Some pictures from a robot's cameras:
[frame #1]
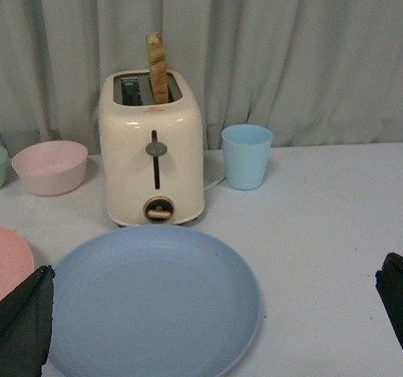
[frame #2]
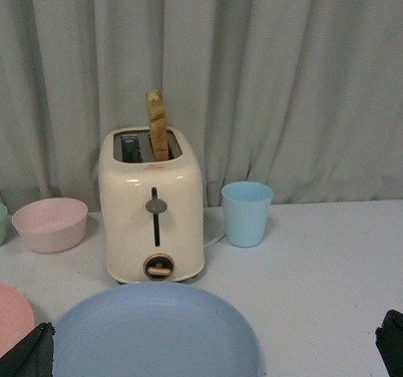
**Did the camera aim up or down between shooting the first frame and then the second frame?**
Up.

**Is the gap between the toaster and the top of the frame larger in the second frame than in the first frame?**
Yes.

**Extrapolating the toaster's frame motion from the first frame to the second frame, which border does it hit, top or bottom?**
Bottom.

